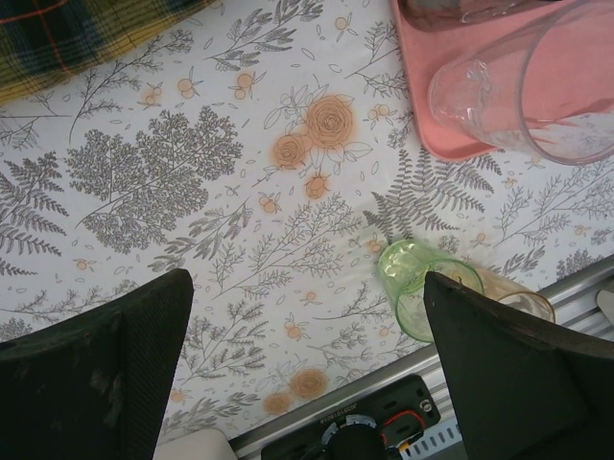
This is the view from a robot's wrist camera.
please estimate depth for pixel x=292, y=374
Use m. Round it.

0.39 meters

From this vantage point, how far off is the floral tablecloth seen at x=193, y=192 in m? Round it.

0.33 meters

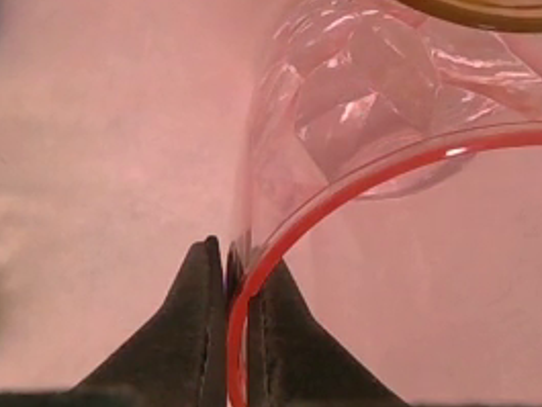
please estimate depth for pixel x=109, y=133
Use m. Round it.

0.21 meters

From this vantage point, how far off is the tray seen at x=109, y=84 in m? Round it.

0.20 meters

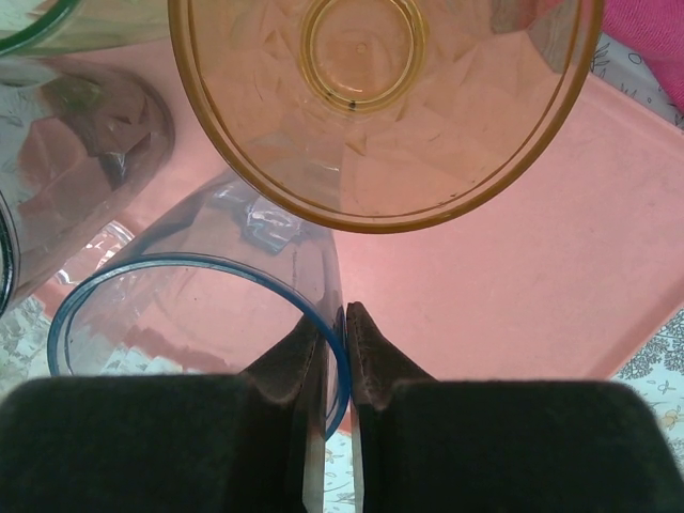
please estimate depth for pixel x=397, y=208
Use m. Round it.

0.10 meters

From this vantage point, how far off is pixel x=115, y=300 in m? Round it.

0.13 meters

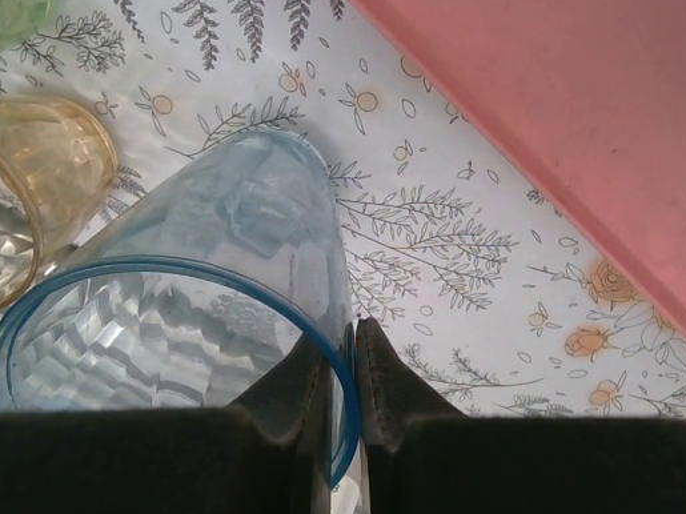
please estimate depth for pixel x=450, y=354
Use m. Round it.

0.27 meters

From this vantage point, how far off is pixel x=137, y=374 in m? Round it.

0.16 meters

